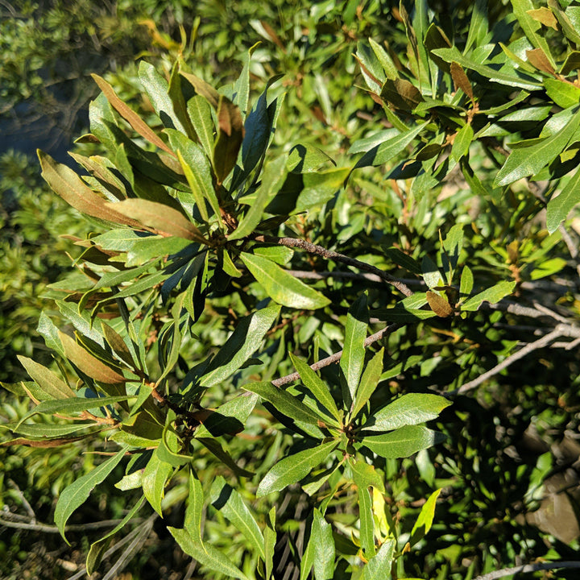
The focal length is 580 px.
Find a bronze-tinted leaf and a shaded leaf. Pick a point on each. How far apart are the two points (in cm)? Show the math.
Bronze-tinted leaf: at (159, 218), depth: about 35.2 cm
Shaded leaf: at (82, 490), depth: about 44.4 cm
Gap in the image plane: about 21.4 cm
Depth gap = 44.4 - 35.2 = 9.2 cm
Straight-line distance = sqrt(gap in the image plane^2 + depth gap^2) = sqrt(21.4^2 + 9.2^2) = 23.3 cm
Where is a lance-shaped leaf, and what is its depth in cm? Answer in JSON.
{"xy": [71, 406], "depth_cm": 40.1}
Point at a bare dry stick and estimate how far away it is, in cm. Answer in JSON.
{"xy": [336, 258], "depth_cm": 45.3}
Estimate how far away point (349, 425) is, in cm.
47.7
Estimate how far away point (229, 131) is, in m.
0.367
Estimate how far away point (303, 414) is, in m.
0.456
